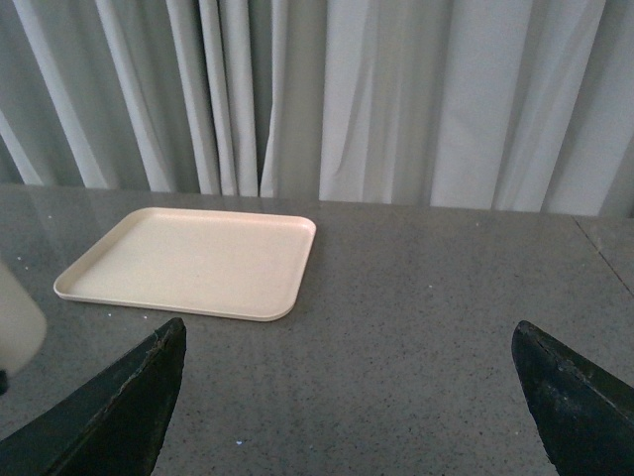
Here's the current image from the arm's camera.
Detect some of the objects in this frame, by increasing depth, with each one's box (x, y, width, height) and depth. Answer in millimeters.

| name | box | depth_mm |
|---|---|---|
| beige tray | [53, 208, 263, 113] | 533 |
| white curtain | [0, 0, 634, 216] | 548 |

